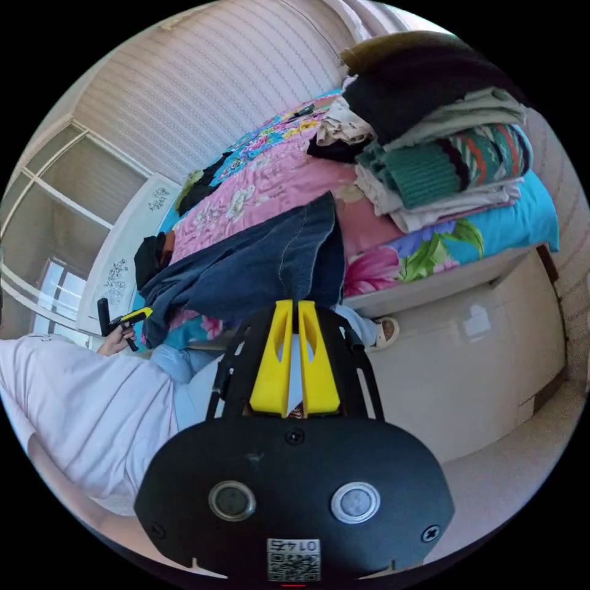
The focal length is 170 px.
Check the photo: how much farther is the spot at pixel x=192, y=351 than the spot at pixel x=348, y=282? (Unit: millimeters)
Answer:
435 millimetres
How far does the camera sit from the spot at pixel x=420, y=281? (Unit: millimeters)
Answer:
320 millimetres
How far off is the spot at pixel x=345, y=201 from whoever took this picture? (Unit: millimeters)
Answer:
374 millimetres
